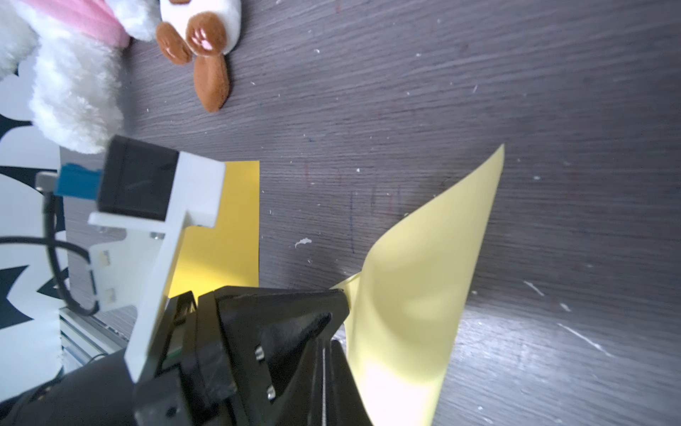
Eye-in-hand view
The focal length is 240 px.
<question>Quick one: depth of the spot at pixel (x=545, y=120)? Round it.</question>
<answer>11 cm</answer>
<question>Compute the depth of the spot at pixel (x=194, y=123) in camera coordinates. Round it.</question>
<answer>24 cm</answer>
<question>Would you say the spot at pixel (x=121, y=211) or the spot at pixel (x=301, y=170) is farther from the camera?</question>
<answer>The spot at pixel (x=301, y=170)</answer>
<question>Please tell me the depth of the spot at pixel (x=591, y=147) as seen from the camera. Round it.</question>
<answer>10 cm</answer>
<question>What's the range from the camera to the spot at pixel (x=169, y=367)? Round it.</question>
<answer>9 cm</answer>
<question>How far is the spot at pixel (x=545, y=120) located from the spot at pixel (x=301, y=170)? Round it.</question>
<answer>14 cm</answer>
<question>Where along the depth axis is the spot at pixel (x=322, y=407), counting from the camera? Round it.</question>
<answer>7 cm</answer>
